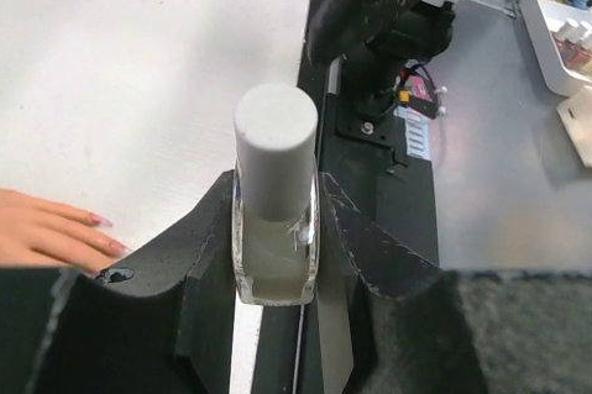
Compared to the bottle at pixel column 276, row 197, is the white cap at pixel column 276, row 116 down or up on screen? up
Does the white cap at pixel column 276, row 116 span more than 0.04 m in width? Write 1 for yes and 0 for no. 0
